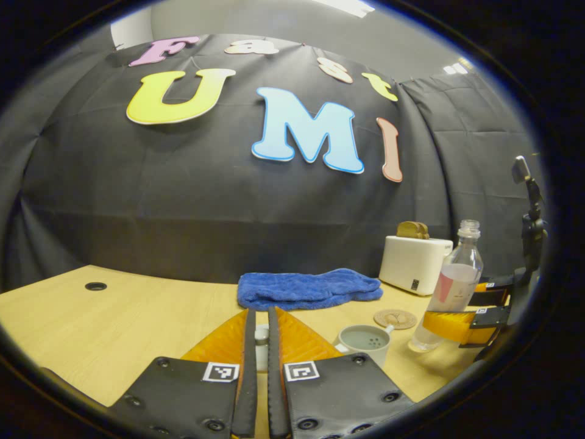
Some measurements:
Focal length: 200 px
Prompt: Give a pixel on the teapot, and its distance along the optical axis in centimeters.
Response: no teapot in this image

Prompt: Can you see the round coaster? Return a boolean.
Response: true

